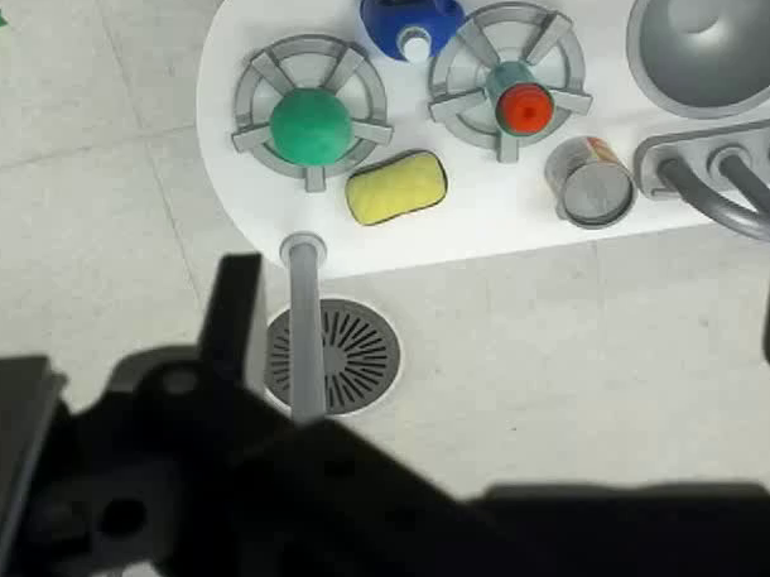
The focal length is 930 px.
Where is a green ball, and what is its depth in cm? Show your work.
Location: (312, 135)
Edge pixels: (270, 127), (350, 127)
Apparent size = 350 - 270 = 80 px
True size ~ 6.8 cm
Distance = focal length * true size / apparent size = 930 * 6.8 / 80 = 79.0 cm
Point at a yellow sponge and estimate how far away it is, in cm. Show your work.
Location: (396, 186)
Edge pixels: (347, 203), (443, 171)
Apparent size = sqrt((443 - 347)**2 + (203 - 171)**2) = 101 px
True size ~ 9.1 cm
Distance = focal length * true size / apparent size = 930 * 9.1 / 101 = 83.8 cm
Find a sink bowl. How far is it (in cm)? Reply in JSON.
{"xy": [727, 6], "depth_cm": 81.2}
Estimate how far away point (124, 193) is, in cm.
145.0
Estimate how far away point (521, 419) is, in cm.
170.2
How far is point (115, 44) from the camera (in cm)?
134.3
